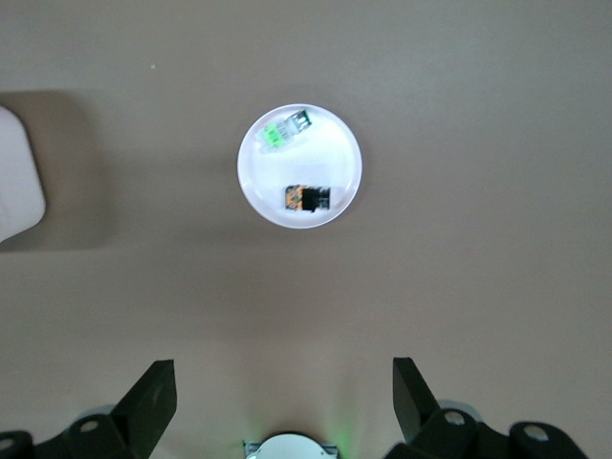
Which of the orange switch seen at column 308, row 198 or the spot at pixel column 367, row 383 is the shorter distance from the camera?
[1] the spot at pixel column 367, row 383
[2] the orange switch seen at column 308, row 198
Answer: 2
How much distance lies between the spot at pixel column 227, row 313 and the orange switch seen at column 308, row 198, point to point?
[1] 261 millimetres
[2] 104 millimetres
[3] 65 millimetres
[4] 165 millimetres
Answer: 1
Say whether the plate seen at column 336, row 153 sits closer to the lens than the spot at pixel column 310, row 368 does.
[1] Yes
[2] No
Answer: 1
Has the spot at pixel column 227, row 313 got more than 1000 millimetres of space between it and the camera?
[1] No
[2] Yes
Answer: 1
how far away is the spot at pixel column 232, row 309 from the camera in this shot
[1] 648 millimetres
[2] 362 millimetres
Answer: 1
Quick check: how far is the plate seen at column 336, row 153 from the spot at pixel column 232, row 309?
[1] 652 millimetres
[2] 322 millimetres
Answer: 2
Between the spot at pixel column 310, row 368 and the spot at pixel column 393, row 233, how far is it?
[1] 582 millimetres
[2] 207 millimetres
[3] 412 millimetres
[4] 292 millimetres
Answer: 4
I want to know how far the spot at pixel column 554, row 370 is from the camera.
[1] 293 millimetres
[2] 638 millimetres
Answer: 2
